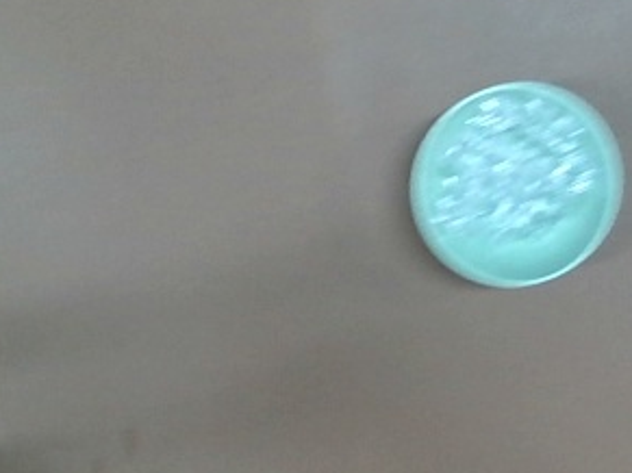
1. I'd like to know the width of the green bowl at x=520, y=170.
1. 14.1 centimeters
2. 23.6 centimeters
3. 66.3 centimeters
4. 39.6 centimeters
1. 14.1 centimeters
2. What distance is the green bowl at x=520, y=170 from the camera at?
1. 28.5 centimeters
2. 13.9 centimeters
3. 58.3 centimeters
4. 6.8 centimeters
3. 58.3 centimeters
